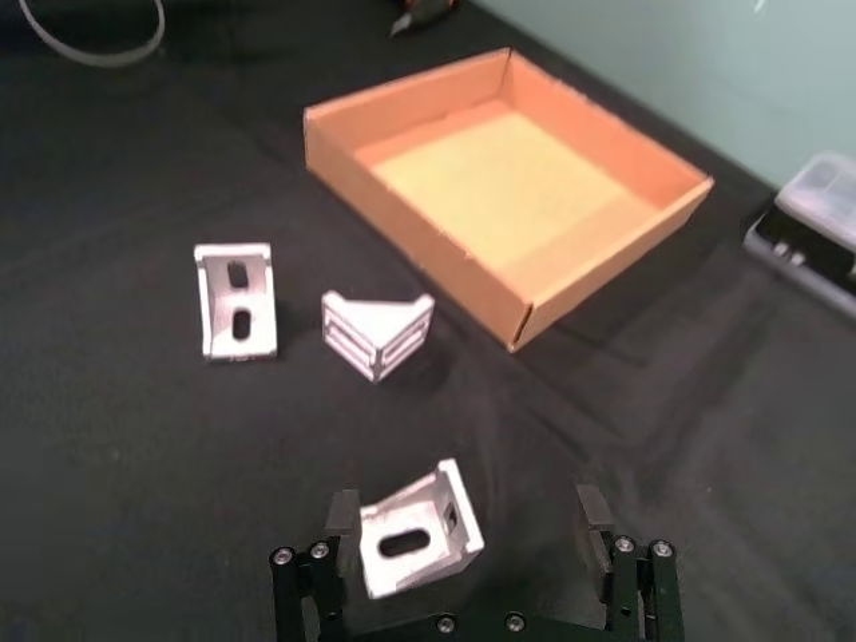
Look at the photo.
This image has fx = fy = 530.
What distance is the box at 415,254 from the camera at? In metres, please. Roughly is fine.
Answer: Its depth is about 0.32 metres.
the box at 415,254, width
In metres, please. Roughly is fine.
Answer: That'd be about 0.21 metres.
